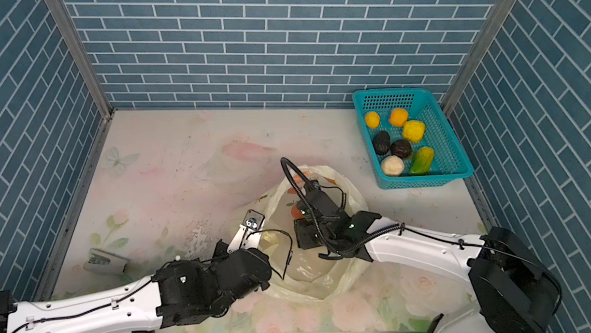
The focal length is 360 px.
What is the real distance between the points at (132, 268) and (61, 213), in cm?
29.7
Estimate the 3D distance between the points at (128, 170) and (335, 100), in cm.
72.7
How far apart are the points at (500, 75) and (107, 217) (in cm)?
116.5
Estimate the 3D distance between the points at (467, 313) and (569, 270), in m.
0.40
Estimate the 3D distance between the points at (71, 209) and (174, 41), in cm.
58.5
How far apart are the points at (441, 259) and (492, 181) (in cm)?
67.7
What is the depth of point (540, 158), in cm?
85.5
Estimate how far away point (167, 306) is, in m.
0.49
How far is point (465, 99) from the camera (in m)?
1.18
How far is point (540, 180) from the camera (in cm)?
85.6
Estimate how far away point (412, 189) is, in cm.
103.1
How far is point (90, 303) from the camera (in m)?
0.47
